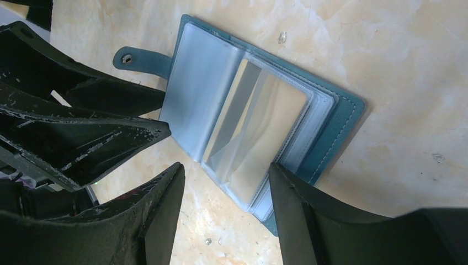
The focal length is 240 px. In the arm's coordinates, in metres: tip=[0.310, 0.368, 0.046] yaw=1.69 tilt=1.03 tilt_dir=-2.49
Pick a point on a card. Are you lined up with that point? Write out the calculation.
Card: pixel (270, 133)
Where the gripper would land if lowered straight down: (248, 162)
Gap right in the picture ≈ 0.019 m
Gap up in the picture ≈ 0.021 m
Picture right, in the arm's axes = (cos(yaw), sin(yaw)) = (cos(1.69), sin(1.69)) = (-0.119, 0.993)
Picture up, in the arm's axes = (-sin(yaw), cos(yaw)) = (-0.993, -0.119)
Move = gap right × picture right + gap up × picture up = 0.019 × (-0.119, 0.993) + 0.021 × (-0.993, -0.119) = (-0.023, 0.016) m
New position = tip + move = (0.310, 0.368) + (-0.023, 0.016) = (0.287, 0.384) m
Distance to move = √((-0.023)² + 0.016²) = 0.028 m
Lined up (within 0.02 m)? 0.028 ≥ 0.02, so no
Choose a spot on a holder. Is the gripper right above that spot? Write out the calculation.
Holder: pixel (339, 124)
Where the gripper would land if lowered straight down: (248, 162)
Gap right in the picture ≈ 0.059 m
Gap up in the picture ≈ 0.026 m
Picture right, in the arm's axes = (cos(yaw), sin(yaw)) = (cos(1.69), sin(1.69)) = (-0.119, 0.993)
Picture up, in the arm's axes = (-sin(yaw), cos(yaw)) = (-0.993, -0.119)
Move = gap right × picture right + gap up × picture up = 0.059 × (-0.119, 0.993) + 0.026 × (-0.993, -0.119) = (-0.033, 0.055) m
New position = tip + move = (0.310, 0.368) + (-0.033, 0.055) = (0.277, 0.423) m
Distance to move = √((-0.033)² + 0.055²) = 0.064 m
Lined up (within 0.02 m)? 0.064 ≥ 0.02, so no
